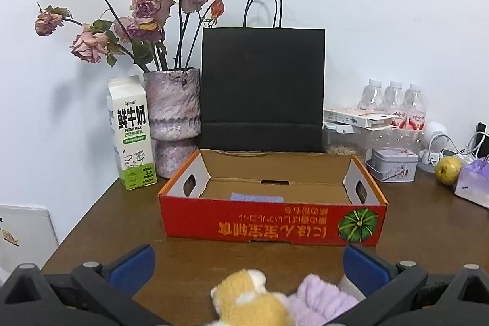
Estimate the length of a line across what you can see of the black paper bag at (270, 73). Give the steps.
Real size ~ 24.8 cm
Endpoints: (201, 71), (324, 75)
Size in the image = sqrt((324 - 201)**2 + (75 - 71)**2) = 123 px
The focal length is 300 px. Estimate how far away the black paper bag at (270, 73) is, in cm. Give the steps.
Depth = focal length * real size / size in the image = 300 * 24.8 / 123 = 60.5 cm
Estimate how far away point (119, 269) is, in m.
0.10
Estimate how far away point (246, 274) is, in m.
0.28
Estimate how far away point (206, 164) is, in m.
0.62
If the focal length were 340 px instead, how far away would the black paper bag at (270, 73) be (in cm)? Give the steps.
Depth = focal length * real size / size in the image = 340 * 24.8 / 123 = 68.6 cm
